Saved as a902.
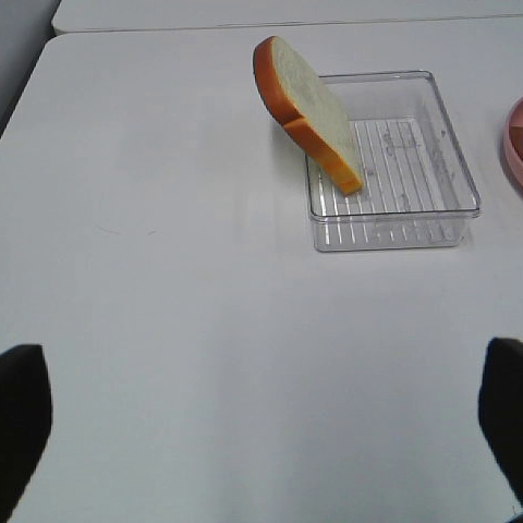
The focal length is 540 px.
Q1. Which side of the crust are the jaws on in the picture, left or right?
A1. left

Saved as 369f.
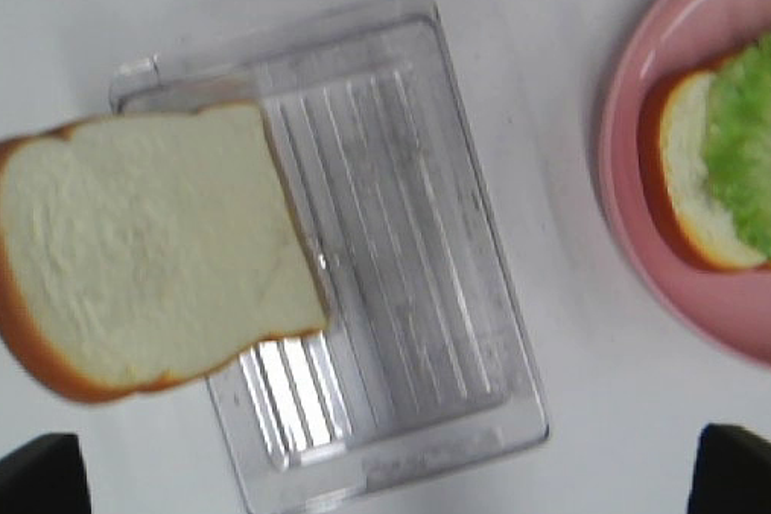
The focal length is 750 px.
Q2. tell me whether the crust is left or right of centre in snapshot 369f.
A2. left

